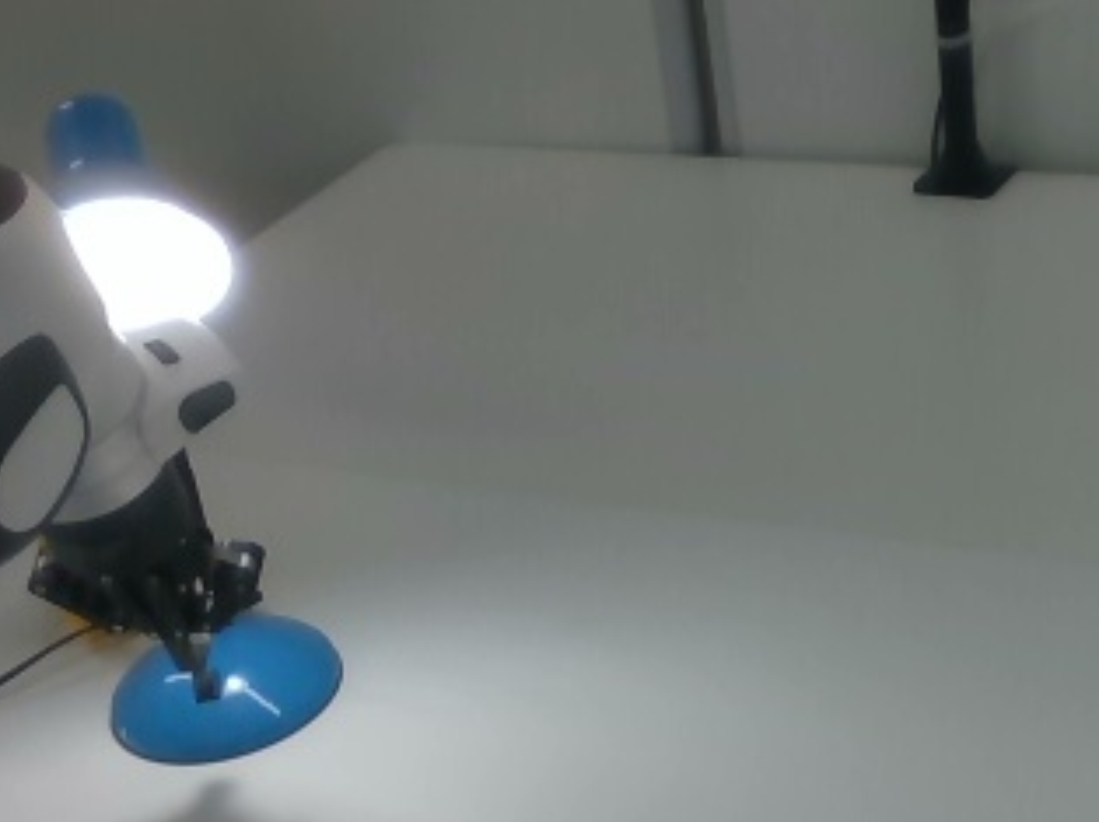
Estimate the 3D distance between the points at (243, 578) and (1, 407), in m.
0.236
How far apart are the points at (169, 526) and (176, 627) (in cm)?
9.9
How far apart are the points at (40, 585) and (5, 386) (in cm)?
25.1
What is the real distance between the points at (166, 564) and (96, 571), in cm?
4.5
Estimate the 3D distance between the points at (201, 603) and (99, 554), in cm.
10.3
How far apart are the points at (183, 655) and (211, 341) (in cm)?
21.2
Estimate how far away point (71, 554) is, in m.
1.076
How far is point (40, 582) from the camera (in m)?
1.141
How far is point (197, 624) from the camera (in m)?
1.174
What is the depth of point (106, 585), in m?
1.126
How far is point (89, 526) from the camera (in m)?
1.053
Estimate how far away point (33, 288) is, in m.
0.930
